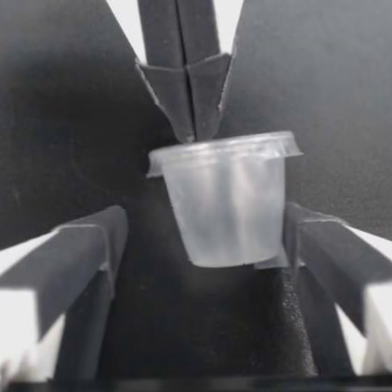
(1) Point (354, 113) is how far from point (9, 73), in centimetres?
Solution: 12.1 centimetres
(2) Which is nearer in depth, point (220, 87) or point (354, 113)?
Solution: point (220, 87)
(3) Depth to point (359, 17), please. (Unit: centimetres)
Solution: 19.9 centimetres
(4) Need depth of point (9, 73) from the camera. (Unit: centimetres)
Solution: 17.6 centimetres
(5) Determine the distance from point (359, 17) to point (220, 87). (Unit: centimetres)
Solution: 9.2 centimetres
